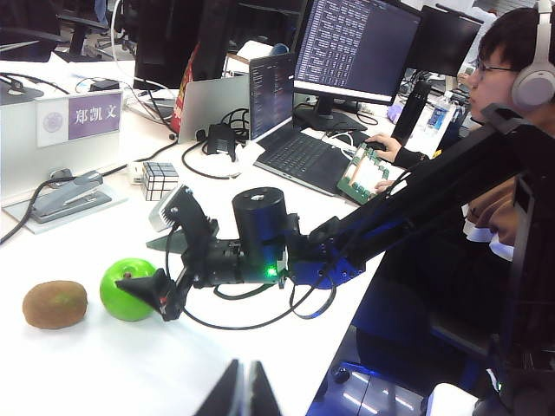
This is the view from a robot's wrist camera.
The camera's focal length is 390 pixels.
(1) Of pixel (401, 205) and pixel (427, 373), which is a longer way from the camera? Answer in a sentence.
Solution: It's pixel (427, 373).
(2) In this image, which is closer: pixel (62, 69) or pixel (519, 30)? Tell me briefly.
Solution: Going with pixel (519, 30).
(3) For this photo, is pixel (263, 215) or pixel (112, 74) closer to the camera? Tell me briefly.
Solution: pixel (263, 215)
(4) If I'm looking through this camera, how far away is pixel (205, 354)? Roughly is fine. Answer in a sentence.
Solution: Pixel (205, 354) sits about 521 millimetres away.
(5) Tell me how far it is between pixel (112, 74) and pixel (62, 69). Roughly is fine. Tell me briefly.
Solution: Around 155 millimetres.
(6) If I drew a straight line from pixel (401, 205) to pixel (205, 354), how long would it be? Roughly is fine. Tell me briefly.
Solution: Close to 319 millimetres.
